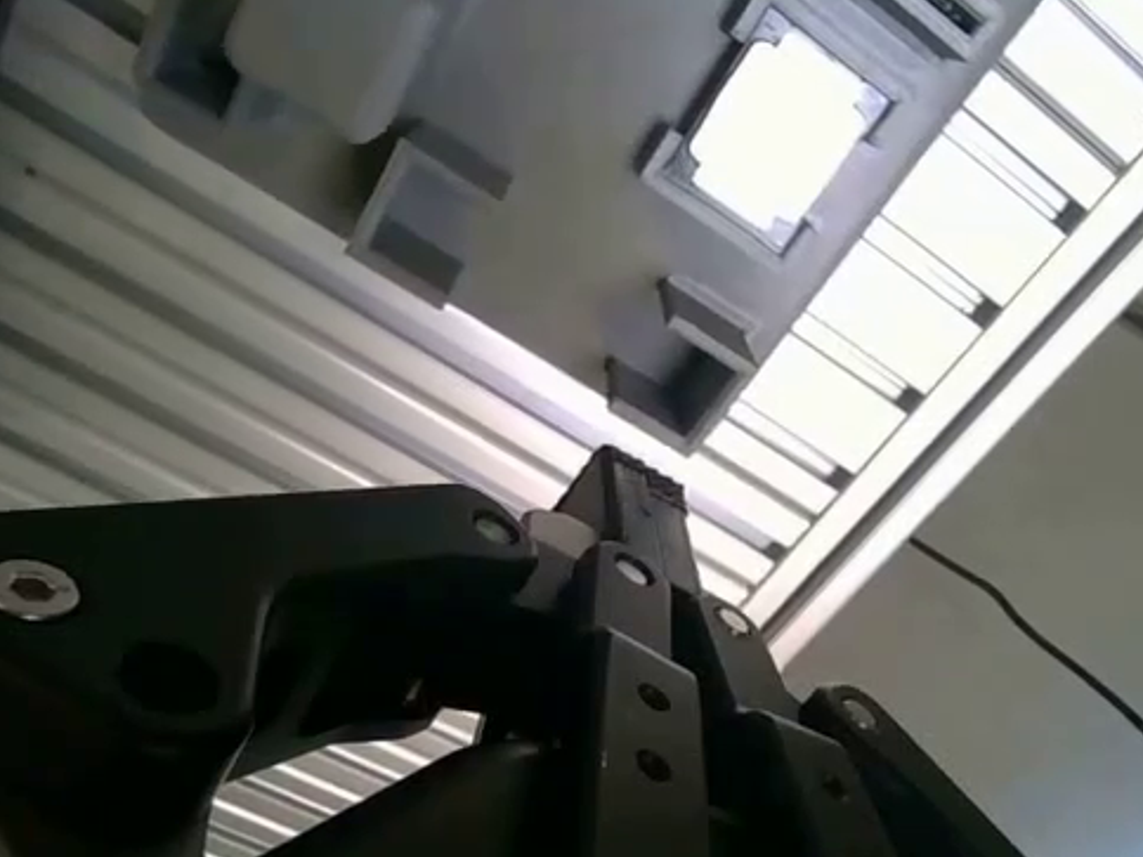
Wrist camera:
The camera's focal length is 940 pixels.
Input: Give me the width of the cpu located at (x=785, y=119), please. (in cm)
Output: 4.2
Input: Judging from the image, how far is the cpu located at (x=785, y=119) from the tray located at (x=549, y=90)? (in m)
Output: 0.073
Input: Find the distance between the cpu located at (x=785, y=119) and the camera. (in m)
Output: 0.278
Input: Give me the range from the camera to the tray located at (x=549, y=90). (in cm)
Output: 28.7
